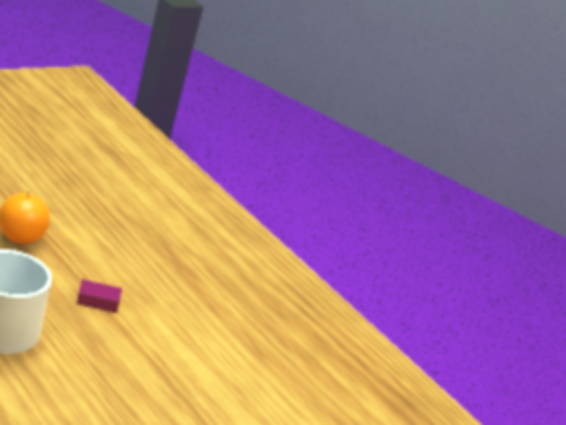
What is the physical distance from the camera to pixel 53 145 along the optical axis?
5.640 feet

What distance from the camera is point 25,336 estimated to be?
4.129 feet

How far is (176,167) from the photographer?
1765 mm

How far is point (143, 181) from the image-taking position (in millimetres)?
1697

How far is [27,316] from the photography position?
1.243 meters
